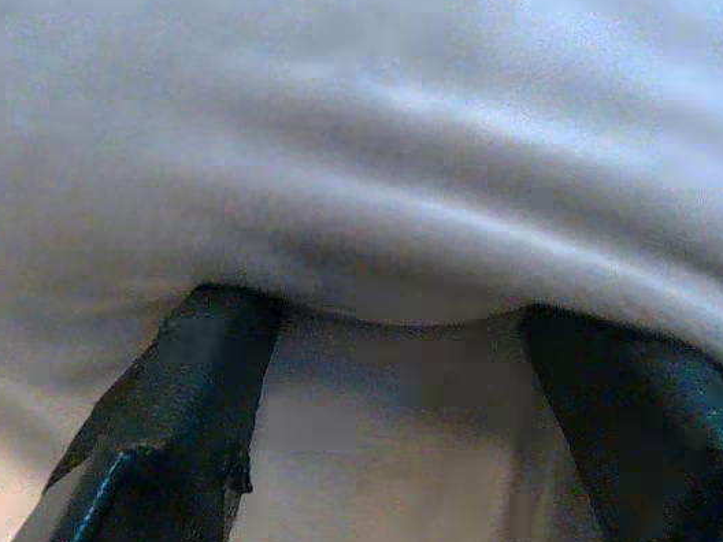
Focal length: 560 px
### Of the two, point (297, 498) and point (652, 271), which one is farther back?
Point (297, 498).

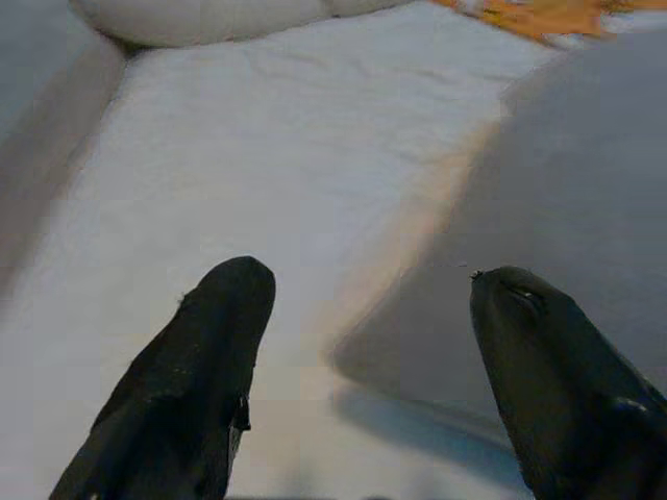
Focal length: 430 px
### Of the two, point (490, 336) and point (323, 275), which one is farther back?
Point (323, 275).

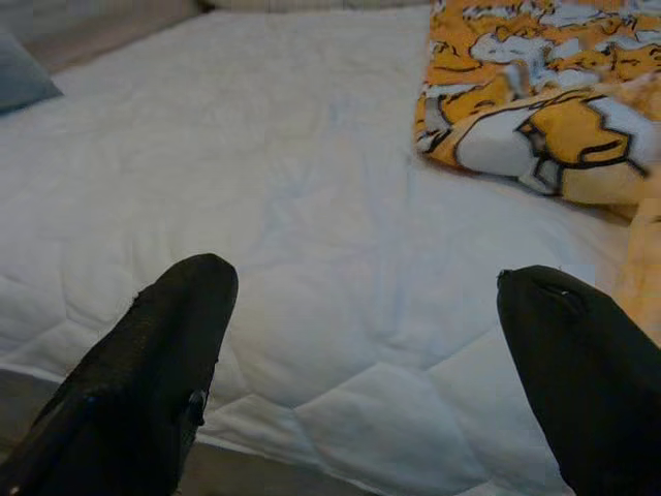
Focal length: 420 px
### Of the two, point (3, 205) and point (426, 460), which one is farther back?
Point (3, 205).

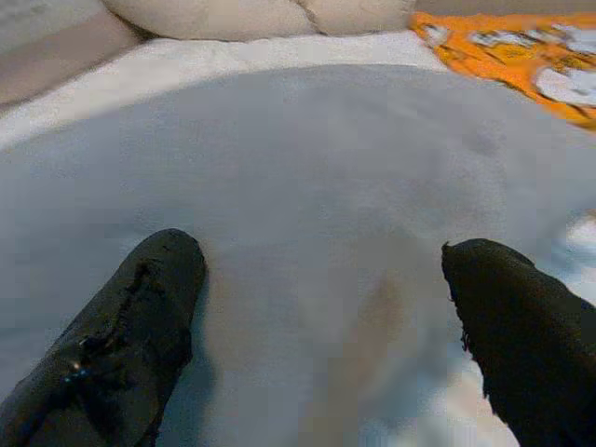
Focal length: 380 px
### Of the two, point (470, 241) and point (482, 42), which one is farther back?
Point (482, 42).

